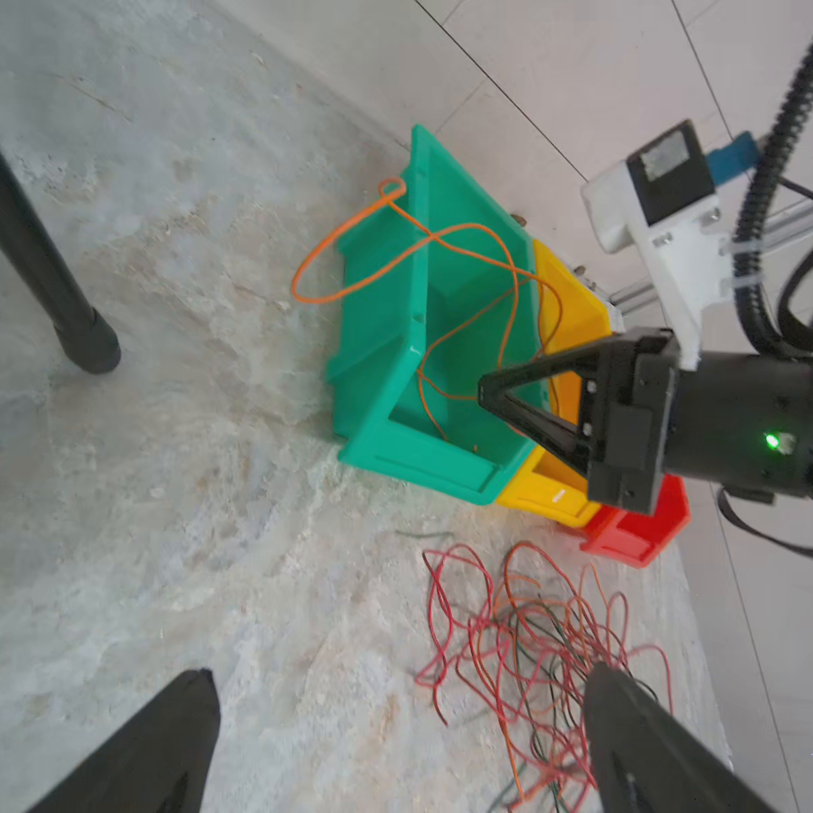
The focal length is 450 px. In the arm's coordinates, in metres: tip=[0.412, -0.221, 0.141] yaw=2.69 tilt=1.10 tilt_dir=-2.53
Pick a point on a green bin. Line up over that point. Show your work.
Green bin: at (442, 286)
Spot straight below the gripper: (179, 666)
Offset right in the picture ≈ 0.147 m
Offset up in the picture ≈ 0.251 m
Picture right, in the arm's axes = (cos(yaw), sin(yaw)) = (cos(2.69), sin(2.69)) = (-0.900, 0.436)
Picture up, in the arm's axes = (-sin(yaw), cos(yaw)) = (-0.436, -0.900)
Move = offset right × picture right + offset up × picture up = 0.147 × (-0.900, 0.436) + 0.251 × (-0.436, -0.900) = (-0.242, -0.162) m
Goal = tip + move = (0.412, -0.221) + (-0.242, -0.162) = (0.170, -0.383) m
Length of the move = √((-0.242)² + (-0.162)²) = 0.291 m
Lined up before moving (within 0.02 m)? 0.291 ≥ 0.02, so no
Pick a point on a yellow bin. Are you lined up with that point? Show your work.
Yellow bin: at (545, 489)
Spot straight below the gripper: (179, 666)
Offset right in the picture ≈ 0.226 m
Offset up in the picture ≈ 0.104 m
Picture right, in the arm's axes = (cos(yaw), sin(yaw)) = (cos(2.69), sin(2.69)) = (-0.900, 0.436)
Picture up, in the arm's axes = (-sin(yaw), cos(yaw)) = (-0.436, -0.900)
Move = offset right × picture right + offset up × picture up = 0.226 × (-0.900, 0.436) + 0.104 × (-0.436, -0.900) = (-0.249, 0.005) m
Goal = tip + move = (0.412, -0.221) + (-0.249, 0.005) = (0.163, -0.216) m
Length of the move = √((-0.249)² + 0.005²) = 0.249 m
Lined up (within 0.02 m)? 0.249 ≥ 0.02, so no
